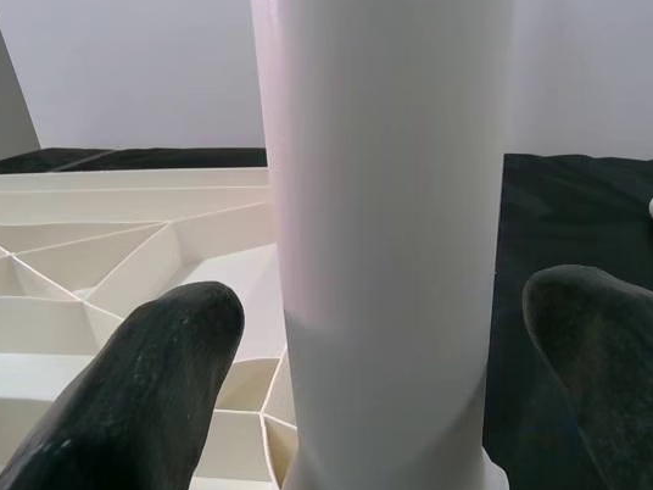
### Give the depth of the surface at [296, 160] relative to the camera.
[1] 7.3 centimetres
[2] 2.4 centimetres
[3] 4.2 centimetres
[1]

### What's the depth to the surface at [470, 238]?
[1] 7.5 centimetres
[2] 4.2 centimetres
[1]

### Quick one: depth of the surface at [268, 85]?
[1] 7.3 centimetres
[2] 13.2 centimetres
[1]

### the camera and the surface at [316, 210] more than 5 centimetres apart?
[1] No
[2] Yes
[2]

### In this picture, how far from the camera is the surface at [306, 135]?
[1] 4.6 centimetres
[2] 7.0 centimetres
[3] 10.6 centimetres
[2]

### Along the viewing direction, how far away is the surface at [388, 307]?
[1] 2.0 centimetres
[2] 7.6 centimetres
[3] 3.9 centimetres
[2]

### Please report the distance between the lens and the surface at [398, 179].
[1] 21.6 centimetres
[2] 12.1 centimetres
[3] 6.8 centimetres
[3]

